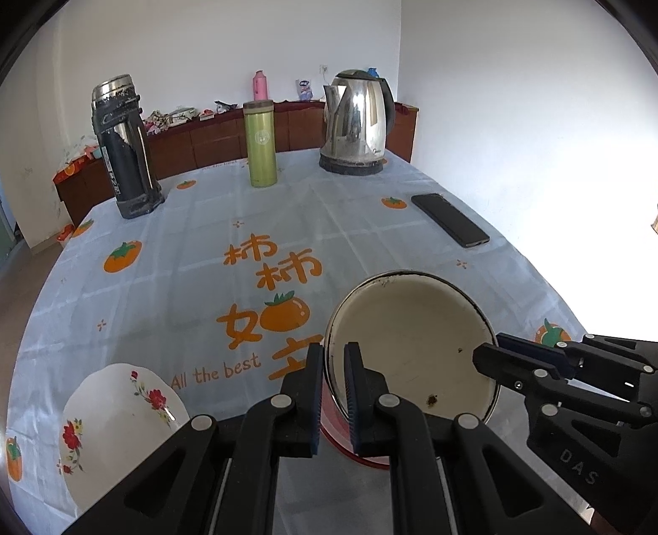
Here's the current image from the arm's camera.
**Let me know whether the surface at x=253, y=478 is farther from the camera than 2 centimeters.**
Yes

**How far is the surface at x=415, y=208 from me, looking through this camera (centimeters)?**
46.2 centimeters from the camera.

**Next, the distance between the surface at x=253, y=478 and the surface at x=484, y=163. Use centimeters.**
About 201.6 centimeters apart.

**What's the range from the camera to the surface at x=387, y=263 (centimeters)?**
I'd estimate 34.4 centimeters.

